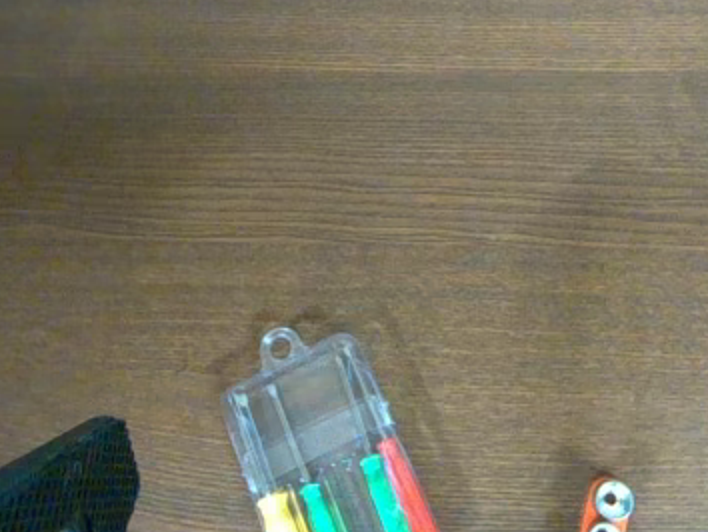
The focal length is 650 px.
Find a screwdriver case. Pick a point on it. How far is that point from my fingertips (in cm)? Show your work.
Where the fingertips would meet: pixel (438, 450), depth ≈ 9.5 cm
Screwdriver case: pixel (345, 511), depth ≈ 29.8 cm
Ahead = object depth - fingertip depth = 29.8 - 9.5 = 20.3 cm
Right of the fingertips ≈ -4.5 cm
Down from the fingertips ≈ 10.0 cm
Total distance = √(ahead² + right² + down²) = √(20.3² + (-4.5)² + 10.0²) = 23.1 cm
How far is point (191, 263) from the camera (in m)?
0.35
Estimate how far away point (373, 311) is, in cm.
33.5
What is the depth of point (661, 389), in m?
0.31
